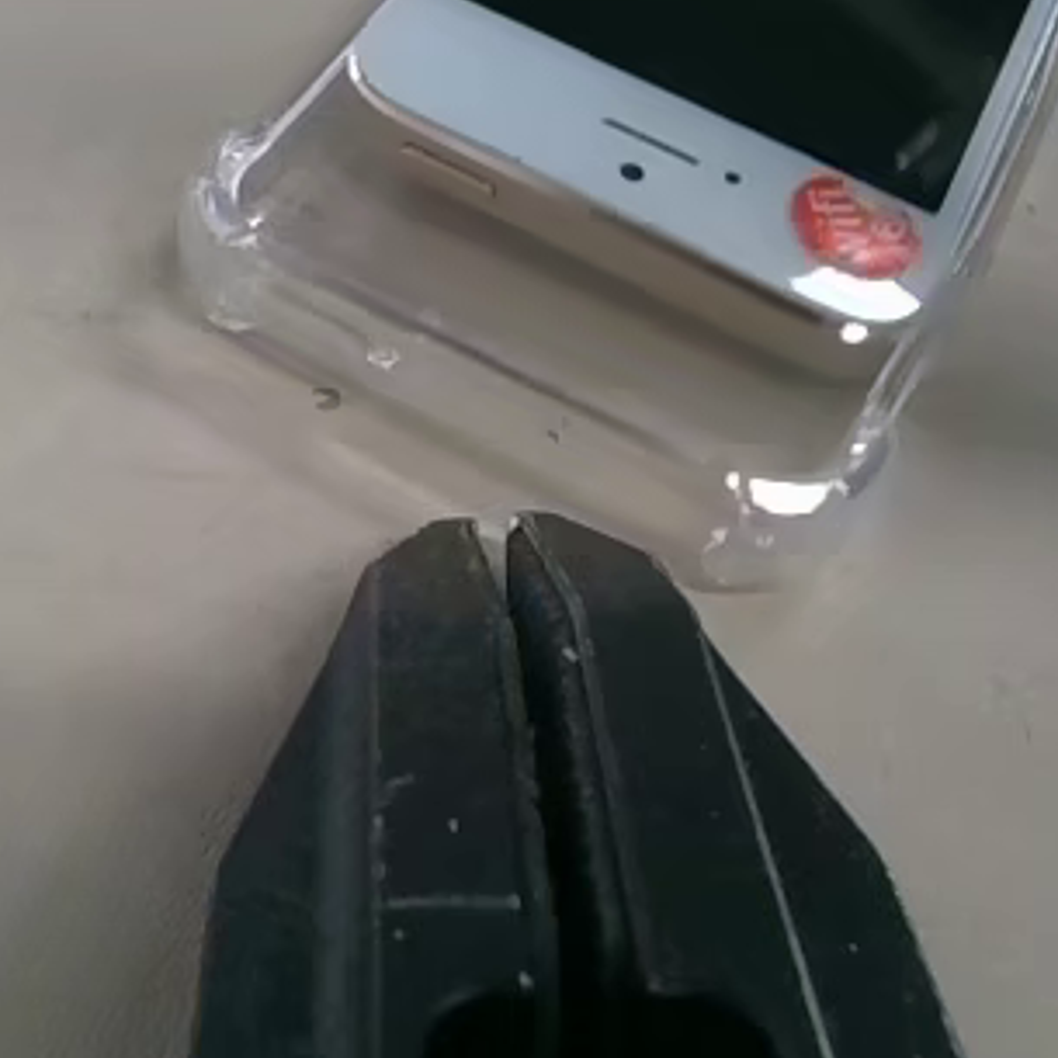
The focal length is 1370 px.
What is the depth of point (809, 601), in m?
0.104
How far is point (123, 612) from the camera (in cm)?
9.8
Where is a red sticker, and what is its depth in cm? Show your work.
Position in the image: (858, 230)
Opposite edges: (795, 201), (913, 259)
Span in pixels = √((913 − 795)² + (259 − 201)²) = 131 px
Physical span ≈ 1.1 cm
Distance from the camera = focal length × physical span ÷ span in pixels = 1370 × 1.1 ÷ 131 = 11.5 cm
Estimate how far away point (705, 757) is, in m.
0.068
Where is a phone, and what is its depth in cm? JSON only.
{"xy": [740, 22], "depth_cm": 12.5}
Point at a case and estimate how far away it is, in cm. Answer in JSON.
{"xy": [619, 411], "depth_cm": 11.1}
